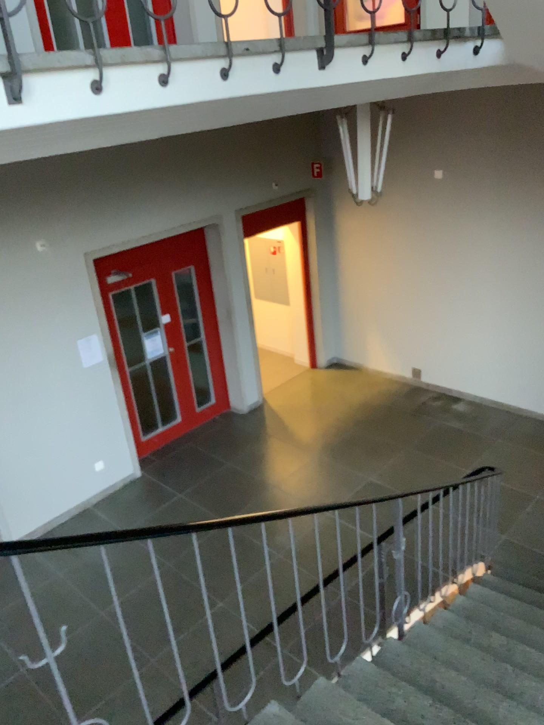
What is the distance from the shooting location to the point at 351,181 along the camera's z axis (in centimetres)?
493

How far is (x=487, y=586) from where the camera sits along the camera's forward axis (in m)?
4.16

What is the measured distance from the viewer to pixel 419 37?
10.2ft

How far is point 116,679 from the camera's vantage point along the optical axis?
4082mm

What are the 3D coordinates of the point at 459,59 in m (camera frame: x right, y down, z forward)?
(1.00, -1.58, 3.24)

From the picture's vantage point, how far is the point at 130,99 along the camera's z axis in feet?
7.15

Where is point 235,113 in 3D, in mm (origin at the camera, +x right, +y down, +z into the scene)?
(-157, -1067, 2686)

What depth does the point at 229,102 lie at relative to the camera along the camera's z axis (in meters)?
2.51

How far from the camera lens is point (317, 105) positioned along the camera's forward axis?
304 cm

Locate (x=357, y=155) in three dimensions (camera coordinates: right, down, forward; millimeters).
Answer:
(680, -1567, 4785)

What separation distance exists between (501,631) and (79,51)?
11.8 feet

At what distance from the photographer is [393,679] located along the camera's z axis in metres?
2.81

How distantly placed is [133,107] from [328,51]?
3.44ft

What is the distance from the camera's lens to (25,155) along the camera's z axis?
2.19 metres
